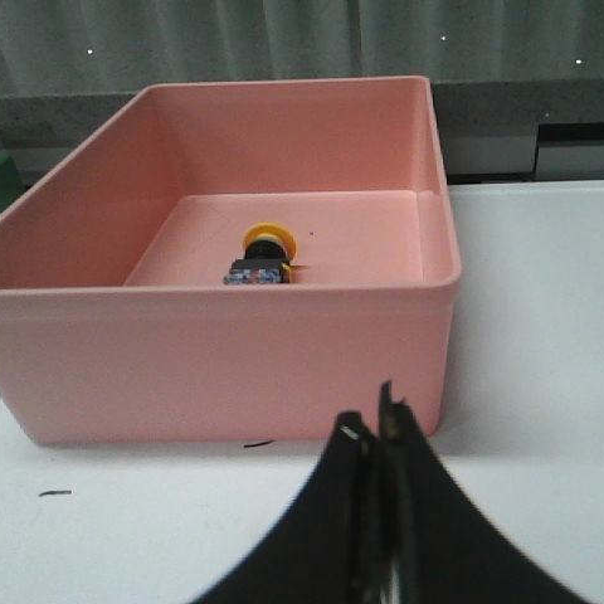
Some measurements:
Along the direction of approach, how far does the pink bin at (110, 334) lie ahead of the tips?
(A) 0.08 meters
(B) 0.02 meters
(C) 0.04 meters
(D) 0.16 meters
(D)
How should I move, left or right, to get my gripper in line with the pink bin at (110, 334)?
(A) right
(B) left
(B)
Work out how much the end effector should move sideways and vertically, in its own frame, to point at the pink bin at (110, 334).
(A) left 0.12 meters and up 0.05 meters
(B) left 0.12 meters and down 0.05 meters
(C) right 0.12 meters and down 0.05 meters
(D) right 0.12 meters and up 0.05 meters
(B)
